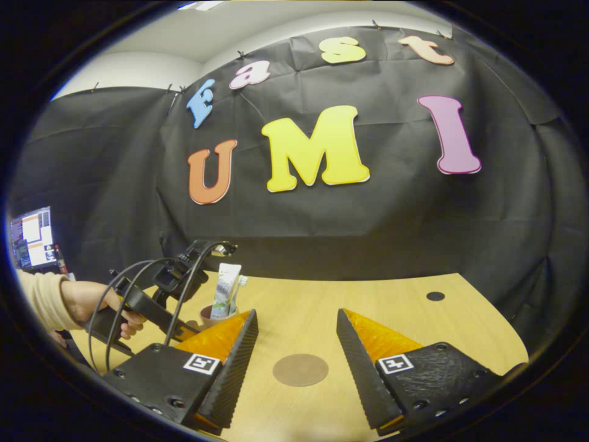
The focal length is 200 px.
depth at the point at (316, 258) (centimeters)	62
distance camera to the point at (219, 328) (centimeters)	11
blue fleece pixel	blue fleece not found
